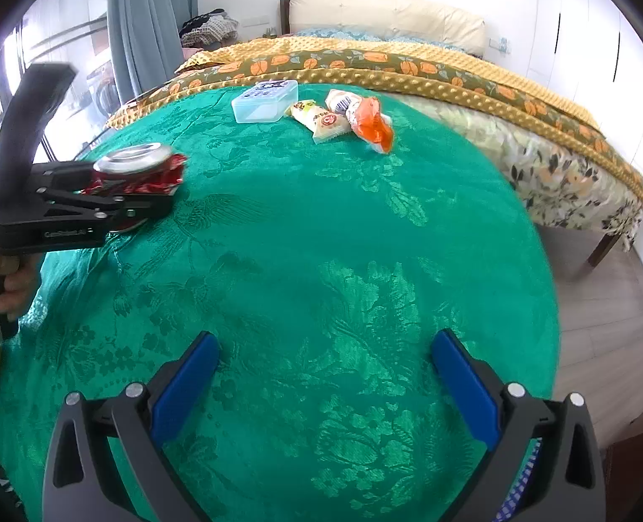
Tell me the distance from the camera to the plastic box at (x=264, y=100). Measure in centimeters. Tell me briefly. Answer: Estimated at 25.1 cm.
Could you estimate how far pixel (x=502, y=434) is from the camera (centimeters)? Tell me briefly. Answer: Around 4.6 cm.
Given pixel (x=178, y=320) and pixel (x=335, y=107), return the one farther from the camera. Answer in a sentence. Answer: Pixel (x=335, y=107), it's more distant.
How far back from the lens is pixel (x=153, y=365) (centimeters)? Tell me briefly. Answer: Estimated at 10.0 cm.
